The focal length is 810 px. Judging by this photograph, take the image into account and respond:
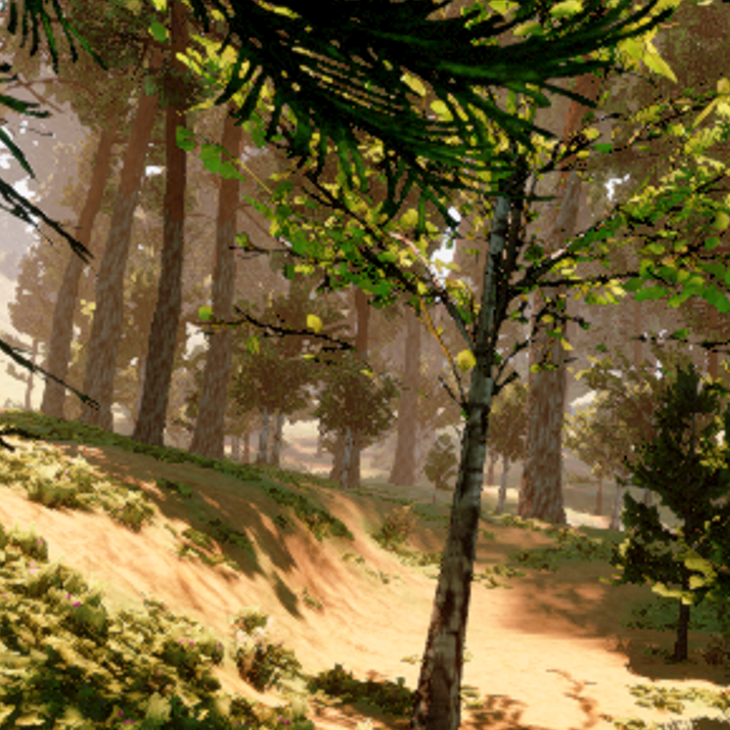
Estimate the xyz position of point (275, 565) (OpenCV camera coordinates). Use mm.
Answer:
(-1674, 4054, 15997)

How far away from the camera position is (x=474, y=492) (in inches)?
381

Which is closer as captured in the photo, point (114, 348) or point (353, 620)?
point (353, 620)

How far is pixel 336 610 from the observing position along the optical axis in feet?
53.1

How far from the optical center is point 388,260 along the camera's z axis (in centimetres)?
865

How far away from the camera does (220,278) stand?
105 ft

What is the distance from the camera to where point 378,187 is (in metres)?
39.5

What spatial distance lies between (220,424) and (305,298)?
34.3 feet

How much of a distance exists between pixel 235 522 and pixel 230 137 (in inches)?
812

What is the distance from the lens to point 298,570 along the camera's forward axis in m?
16.6

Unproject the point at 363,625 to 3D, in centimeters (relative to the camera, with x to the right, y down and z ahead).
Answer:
(4, 544, 1623)

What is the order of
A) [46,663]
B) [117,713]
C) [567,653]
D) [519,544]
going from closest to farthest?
[117,713] < [46,663] < [567,653] < [519,544]

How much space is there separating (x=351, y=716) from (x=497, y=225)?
6885 mm

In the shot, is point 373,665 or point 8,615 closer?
point 8,615

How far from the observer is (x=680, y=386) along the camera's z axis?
53.9 feet

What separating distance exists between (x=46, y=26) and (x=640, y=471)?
1659cm

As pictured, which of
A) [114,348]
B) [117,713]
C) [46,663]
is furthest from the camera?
[114,348]

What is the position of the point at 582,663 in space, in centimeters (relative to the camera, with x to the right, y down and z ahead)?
(441, 605, 1512)

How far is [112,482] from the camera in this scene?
48.3 feet

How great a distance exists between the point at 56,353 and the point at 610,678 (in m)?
28.9

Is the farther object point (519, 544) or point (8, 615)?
point (519, 544)

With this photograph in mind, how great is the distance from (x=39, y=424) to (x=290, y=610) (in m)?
7.66

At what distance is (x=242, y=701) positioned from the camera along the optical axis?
9.95 m
